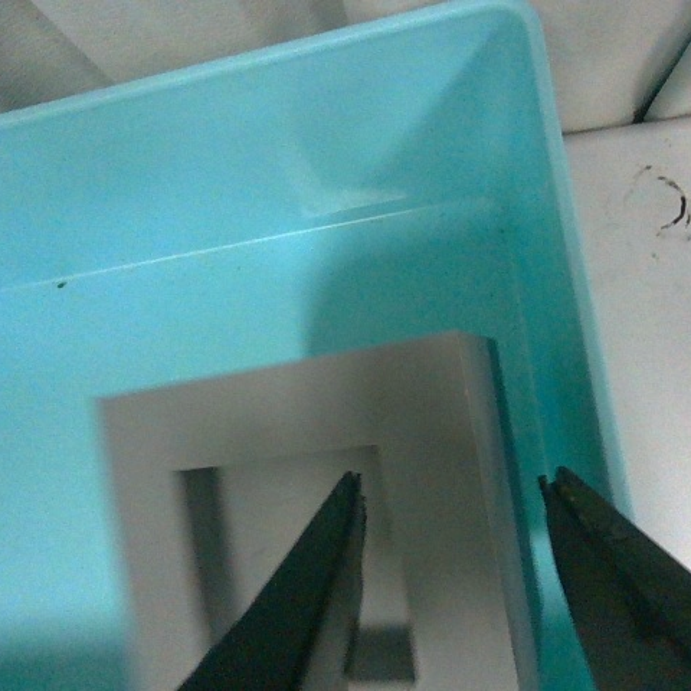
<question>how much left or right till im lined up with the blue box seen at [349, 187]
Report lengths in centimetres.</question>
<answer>Something like 2.3 centimetres to the left.</answer>
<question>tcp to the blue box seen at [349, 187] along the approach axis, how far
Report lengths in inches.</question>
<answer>Approx. 6.2 inches.</answer>
